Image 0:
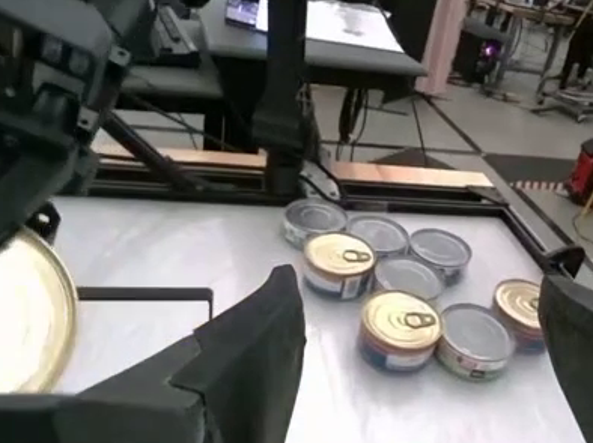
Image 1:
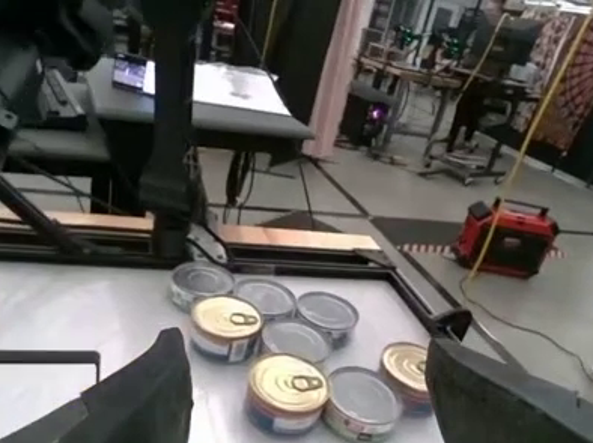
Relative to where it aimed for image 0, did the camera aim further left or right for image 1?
right
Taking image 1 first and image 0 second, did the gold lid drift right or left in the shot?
right
